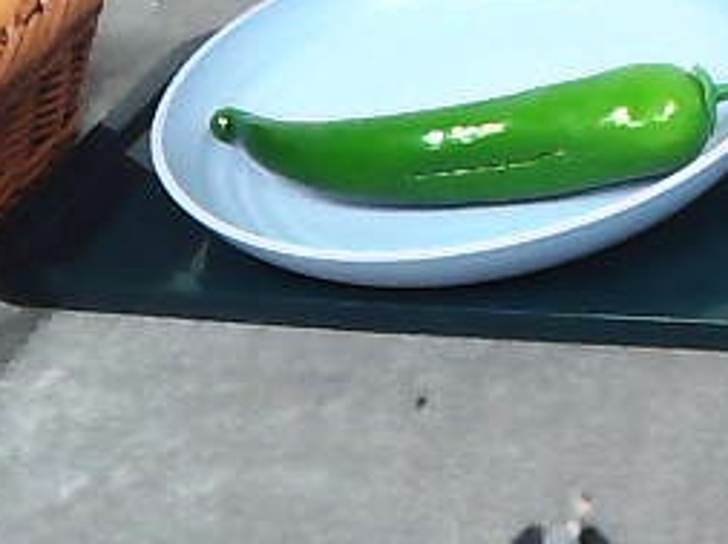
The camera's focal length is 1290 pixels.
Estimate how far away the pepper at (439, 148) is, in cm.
38.3
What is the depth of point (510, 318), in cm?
33.8
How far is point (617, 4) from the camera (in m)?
0.448
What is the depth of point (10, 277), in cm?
38.6
